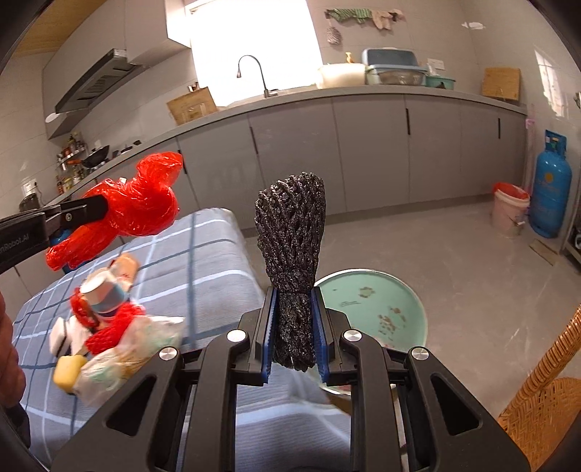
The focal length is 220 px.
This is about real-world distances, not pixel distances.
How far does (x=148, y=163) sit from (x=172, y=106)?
65.25 inches

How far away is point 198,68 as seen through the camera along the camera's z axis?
1237 millimetres

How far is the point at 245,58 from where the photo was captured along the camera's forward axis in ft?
3.582

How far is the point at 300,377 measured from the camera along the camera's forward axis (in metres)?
0.191

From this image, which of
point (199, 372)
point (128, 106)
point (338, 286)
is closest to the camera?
point (199, 372)

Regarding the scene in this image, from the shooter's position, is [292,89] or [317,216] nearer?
[317,216]

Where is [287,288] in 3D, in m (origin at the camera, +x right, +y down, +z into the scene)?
(-0.002, 0.026, 0.118)

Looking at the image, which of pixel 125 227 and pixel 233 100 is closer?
pixel 125 227

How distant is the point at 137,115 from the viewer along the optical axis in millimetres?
1387

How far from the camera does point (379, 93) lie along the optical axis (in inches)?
35.28

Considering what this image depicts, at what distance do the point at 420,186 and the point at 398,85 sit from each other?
23.64 inches

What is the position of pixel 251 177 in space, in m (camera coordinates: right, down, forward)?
(-0.211, -0.330, 1.162)

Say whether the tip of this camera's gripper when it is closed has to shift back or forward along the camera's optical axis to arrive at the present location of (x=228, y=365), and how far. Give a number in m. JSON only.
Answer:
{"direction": "back", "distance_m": 0.069}

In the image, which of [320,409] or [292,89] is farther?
[292,89]

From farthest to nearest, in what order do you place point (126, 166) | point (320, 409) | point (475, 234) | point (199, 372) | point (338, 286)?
point (126, 166) → point (475, 234) → point (338, 286) → point (320, 409) → point (199, 372)

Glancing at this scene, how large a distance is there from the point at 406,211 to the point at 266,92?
3.930 ft

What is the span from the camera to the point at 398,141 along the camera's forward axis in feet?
3.358

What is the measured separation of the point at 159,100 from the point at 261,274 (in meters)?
1.634

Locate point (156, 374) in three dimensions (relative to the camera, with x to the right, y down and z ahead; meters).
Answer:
(-0.042, 0.042, 0.051)

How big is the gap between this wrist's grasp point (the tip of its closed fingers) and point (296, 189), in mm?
66

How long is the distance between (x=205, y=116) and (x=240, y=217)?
61.8cm

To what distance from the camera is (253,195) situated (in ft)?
4.004

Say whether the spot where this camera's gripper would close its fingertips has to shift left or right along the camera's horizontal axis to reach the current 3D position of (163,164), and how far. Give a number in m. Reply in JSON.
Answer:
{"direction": "left", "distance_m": 0.088}

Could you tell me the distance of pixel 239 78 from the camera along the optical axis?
109.1 cm

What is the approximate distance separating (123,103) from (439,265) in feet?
8.551

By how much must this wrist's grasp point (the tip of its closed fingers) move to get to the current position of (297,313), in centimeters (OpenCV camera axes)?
(0.2, 0.1, -2.1)

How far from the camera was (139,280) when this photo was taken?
330 millimetres
